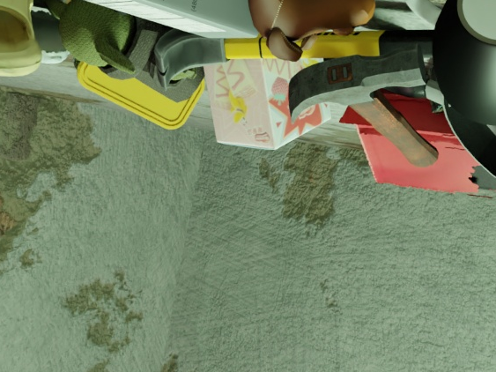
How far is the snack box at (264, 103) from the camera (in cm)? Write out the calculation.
Edge pixels: (209, 103), (327, 104)
Real size ≈ 11.6 cm
Size in the image = √((327 - 209)² + (104 - 103)²) = 118 px
Focal length ≈ 810 px
Depth = focal length · real size / size in the image = 810 · 11.6 / 118 = 79.6 cm
